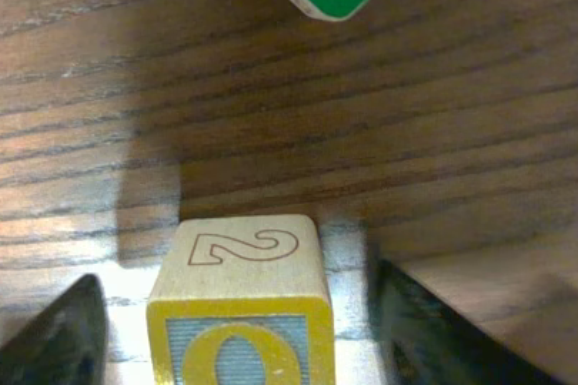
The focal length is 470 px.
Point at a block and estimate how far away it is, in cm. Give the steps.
Location: (239, 311)
Edge pixels: (147, 309), (329, 305)
Apparent size = sqrt((329 - 147)^2 + (309 - 305)^2) = 182 px
Physical size: about 2.9 cm
Depth = focal length * physical size / apparent size = 470 * 2.9 / 182 = 7.5 cm
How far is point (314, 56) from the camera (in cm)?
9.1
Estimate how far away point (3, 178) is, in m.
0.10
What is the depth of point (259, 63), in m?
0.09
